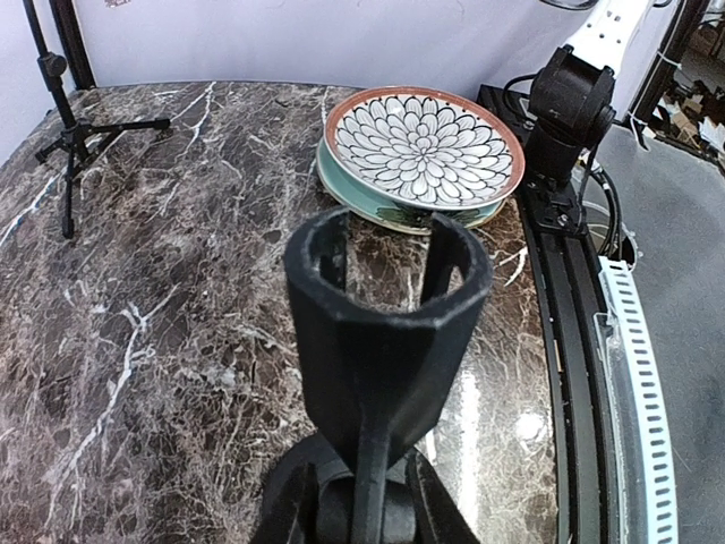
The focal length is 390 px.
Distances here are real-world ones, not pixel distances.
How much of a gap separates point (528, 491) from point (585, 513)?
5.3 centimetres

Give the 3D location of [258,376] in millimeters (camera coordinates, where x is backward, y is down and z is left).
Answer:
(-265, 74, 67)

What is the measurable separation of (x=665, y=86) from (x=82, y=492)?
883 mm

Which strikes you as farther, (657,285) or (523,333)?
(657,285)

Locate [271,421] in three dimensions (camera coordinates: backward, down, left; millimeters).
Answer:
(-248, 100, 56)

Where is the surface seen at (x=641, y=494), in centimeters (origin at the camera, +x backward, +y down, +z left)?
(-21.3, 17.5, -22.8)

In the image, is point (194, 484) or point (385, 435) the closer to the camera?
point (385, 435)

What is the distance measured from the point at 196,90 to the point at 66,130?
0.219 metres

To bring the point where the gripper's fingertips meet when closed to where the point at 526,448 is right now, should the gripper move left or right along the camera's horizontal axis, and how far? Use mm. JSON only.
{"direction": "right", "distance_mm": 122}

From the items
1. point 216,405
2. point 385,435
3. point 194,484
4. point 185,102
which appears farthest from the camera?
point 185,102

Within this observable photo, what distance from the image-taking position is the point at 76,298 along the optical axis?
28.7cm

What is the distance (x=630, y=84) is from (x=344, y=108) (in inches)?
19.76

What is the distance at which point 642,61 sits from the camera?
17.45 inches

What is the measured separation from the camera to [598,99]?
288 millimetres

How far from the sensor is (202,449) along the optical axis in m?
0.231

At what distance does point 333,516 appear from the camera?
0.217ft

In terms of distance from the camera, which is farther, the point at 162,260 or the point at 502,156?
the point at 502,156

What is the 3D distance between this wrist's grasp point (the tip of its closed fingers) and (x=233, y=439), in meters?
0.177

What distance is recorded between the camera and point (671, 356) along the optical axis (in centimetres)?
28.7

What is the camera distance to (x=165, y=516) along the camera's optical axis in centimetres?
20.1

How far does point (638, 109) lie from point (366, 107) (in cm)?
49.5

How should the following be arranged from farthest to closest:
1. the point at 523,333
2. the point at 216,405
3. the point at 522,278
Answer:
the point at 522,278 > the point at 523,333 > the point at 216,405

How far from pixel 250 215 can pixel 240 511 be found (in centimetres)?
25.2

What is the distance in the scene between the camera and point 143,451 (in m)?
0.224

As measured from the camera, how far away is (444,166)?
0.382 m

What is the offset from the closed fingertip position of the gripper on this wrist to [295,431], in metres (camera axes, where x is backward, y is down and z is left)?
(-0.153, 0.052, 0.042)

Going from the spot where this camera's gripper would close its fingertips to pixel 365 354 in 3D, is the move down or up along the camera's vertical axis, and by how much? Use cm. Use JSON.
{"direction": "up", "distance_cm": 4.1}
